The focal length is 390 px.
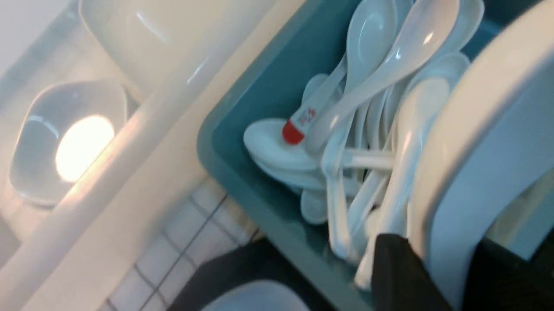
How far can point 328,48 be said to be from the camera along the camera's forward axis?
1.151 ft

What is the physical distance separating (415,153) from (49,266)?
0.822 feet

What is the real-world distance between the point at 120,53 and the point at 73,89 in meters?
0.07

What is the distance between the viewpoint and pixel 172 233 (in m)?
0.38

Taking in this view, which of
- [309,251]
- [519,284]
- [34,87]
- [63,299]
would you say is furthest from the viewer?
[34,87]

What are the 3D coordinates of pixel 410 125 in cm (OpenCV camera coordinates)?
(8.4, -2.5, 26.1)

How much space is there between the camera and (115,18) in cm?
46.1

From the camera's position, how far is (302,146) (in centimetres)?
30.5

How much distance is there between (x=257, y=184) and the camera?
0.30 m

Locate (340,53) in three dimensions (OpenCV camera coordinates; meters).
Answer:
(0.052, -0.102, 0.365)

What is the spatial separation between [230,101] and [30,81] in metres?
0.35

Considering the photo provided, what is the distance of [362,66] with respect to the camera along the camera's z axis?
325 millimetres

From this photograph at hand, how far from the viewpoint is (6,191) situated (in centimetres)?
45.5

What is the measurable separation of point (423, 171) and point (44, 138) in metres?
0.41

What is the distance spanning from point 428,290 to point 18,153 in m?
0.41

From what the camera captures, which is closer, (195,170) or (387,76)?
(387,76)

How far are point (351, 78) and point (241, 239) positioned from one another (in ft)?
0.56

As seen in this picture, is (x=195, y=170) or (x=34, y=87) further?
(x=34, y=87)

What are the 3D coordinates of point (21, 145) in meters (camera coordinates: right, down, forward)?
(-0.257, -0.017, 0.384)

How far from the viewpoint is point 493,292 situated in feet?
0.28

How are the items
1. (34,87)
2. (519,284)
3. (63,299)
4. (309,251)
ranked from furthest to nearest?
(34,87), (63,299), (309,251), (519,284)

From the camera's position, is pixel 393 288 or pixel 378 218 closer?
pixel 393 288

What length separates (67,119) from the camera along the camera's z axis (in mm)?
397
